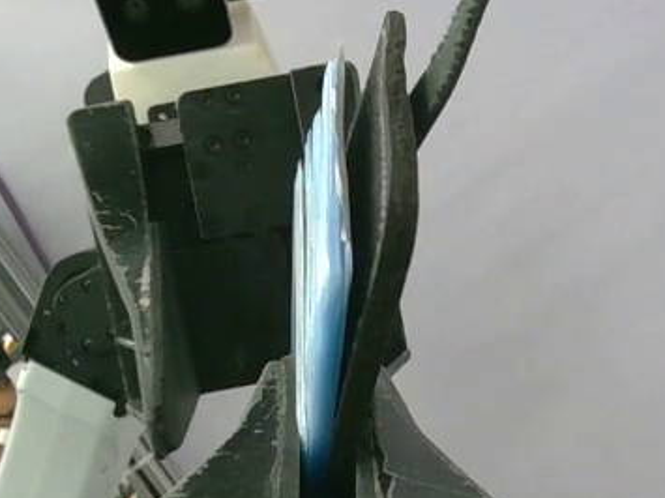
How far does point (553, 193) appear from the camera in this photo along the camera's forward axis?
25.58 inches

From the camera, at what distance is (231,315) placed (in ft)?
0.893

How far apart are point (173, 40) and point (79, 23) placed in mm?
472

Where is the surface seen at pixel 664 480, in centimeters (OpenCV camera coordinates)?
(27.8, 19.4, 66.6)

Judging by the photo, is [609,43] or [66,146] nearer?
[609,43]

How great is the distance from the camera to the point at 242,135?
26.8 cm

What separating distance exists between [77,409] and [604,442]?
0.468 m

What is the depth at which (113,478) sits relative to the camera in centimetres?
38.8

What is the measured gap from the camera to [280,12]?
672 mm

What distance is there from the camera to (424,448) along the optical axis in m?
0.100

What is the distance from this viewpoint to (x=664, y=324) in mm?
647

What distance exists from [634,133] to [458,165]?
13.8 cm

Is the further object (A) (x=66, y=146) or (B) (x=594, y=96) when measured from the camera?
(A) (x=66, y=146)

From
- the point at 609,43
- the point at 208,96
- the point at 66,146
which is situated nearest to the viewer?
the point at 208,96

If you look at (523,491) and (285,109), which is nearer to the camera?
(285,109)

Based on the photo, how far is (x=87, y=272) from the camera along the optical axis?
0.355m

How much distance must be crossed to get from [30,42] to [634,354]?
58.1 cm

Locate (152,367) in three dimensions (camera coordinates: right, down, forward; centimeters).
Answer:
(-4.5, 3.0, 20.4)

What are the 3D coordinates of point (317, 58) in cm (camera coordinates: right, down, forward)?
(-1.2, -15.5, 67.2)

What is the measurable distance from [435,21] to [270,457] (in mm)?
595

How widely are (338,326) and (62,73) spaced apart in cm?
68.0

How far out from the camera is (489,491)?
69.8 centimetres

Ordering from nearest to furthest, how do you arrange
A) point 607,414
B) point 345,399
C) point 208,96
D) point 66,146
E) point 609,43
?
1. point 345,399
2. point 208,96
3. point 609,43
4. point 607,414
5. point 66,146
